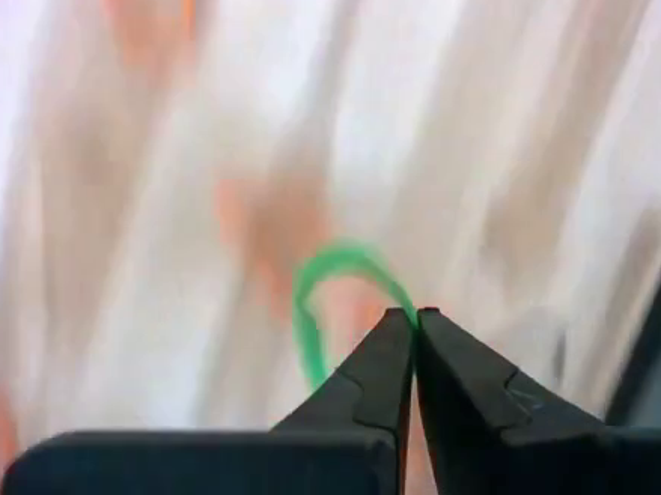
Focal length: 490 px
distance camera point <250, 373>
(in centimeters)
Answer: 20.7 cm
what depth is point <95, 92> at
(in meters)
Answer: 0.177 m
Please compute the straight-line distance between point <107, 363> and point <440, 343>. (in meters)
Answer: 0.158 m
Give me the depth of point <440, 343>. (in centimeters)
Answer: 8.5 cm
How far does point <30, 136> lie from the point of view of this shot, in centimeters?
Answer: 17.8 cm
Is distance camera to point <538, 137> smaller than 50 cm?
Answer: yes
